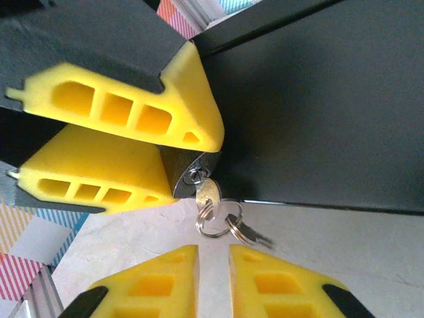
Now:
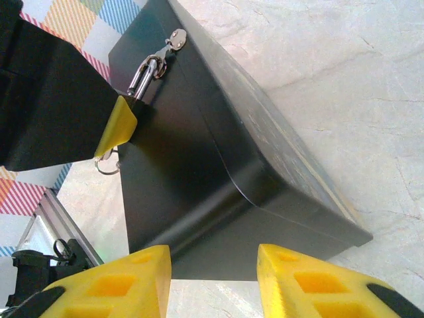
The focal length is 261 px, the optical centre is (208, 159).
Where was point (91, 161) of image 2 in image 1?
[98, 231]
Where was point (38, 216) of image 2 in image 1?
[26, 301]
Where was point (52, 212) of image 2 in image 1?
[42, 296]
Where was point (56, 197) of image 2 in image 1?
[51, 276]
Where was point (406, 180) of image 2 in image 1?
out of view
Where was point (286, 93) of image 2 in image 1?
hidden
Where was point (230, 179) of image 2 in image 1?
moved
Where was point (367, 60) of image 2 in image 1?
out of view
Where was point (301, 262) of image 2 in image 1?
on the gripper
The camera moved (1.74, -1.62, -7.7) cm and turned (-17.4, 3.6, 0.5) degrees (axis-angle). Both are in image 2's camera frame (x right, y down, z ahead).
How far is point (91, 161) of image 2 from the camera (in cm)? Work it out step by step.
Same point in image 1: (98, 231)
Lens distortion: small
Corrected for the turn = (98, 231) rotated by (17.4, -3.6, -0.5) degrees = (83, 152)
Parallax in y = 152 - 161 = -9 px, too small to triangulate
Depth ≈ 57.6 cm
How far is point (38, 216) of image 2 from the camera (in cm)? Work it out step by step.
Same point in image 1: (26, 301)
Lens distortion: small
Corrected for the turn = (26, 301) rotated by (17.4, -3.6, -0.5) degrees = (23, 216)
Parallax in x = 23 - 38 = -15 px
Pixels from centre = 23 - 208 = -185 px
Depth = (focal length * move right - pixels from centre * move ahead) / parallax = (261 * 1.74 - (-185) * (-7.7)) / (-15) = (454.14 - 1424.5) / (-15) = -970.36 / (-15) = 64.7 cm
